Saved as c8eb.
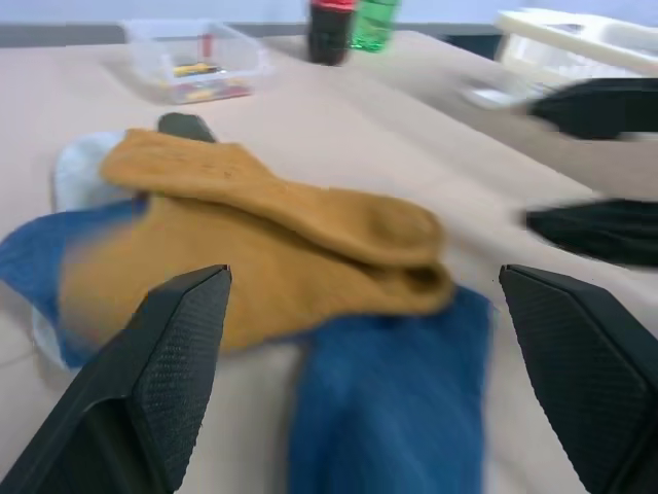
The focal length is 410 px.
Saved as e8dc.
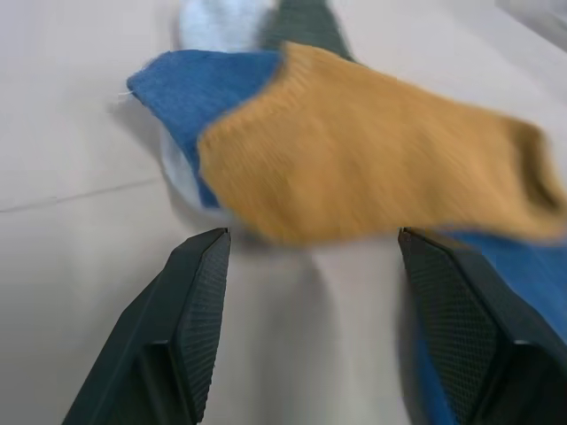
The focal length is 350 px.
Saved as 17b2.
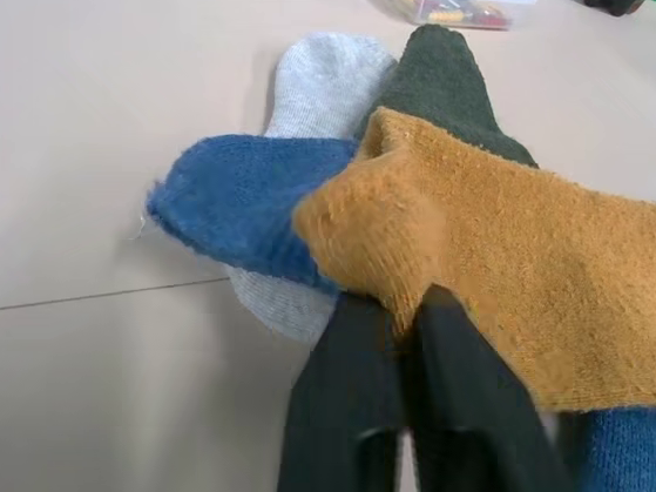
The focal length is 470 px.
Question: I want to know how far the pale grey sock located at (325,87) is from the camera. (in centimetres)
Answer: Roughly 22.9 centimeters

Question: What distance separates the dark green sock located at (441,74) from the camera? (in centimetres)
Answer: Roughly 21.6 centimeters

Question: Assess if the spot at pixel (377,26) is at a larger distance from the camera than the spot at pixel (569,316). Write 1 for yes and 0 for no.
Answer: 1

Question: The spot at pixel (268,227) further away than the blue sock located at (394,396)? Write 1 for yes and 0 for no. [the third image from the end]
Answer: 1

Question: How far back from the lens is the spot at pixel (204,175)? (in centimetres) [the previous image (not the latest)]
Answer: Roughly 12.9 centimeters

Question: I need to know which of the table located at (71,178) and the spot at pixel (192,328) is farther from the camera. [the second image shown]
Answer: The table located at (71,178)

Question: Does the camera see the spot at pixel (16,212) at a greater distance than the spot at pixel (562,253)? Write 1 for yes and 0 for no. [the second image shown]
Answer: 0

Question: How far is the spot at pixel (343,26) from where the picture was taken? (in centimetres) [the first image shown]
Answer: Roughly 49.4 centimeters

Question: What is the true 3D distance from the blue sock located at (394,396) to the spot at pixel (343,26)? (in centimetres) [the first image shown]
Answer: Roughly 47.7 centimeters

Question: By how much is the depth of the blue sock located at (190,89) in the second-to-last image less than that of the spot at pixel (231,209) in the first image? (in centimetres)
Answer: 4.3 centimeters

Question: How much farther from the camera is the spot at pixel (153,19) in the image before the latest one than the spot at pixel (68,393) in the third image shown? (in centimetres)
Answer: 11.2 centimeters

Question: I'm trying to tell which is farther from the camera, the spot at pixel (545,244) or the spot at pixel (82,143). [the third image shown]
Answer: The spot at pixel (82,143)

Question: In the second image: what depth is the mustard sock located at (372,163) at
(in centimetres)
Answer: Roughly 14.1 centimeters

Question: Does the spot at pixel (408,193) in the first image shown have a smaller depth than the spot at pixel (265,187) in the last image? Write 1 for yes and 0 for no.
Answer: 0

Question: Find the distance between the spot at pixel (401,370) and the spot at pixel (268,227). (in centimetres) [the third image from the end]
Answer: Roughly 8.8 centimeters

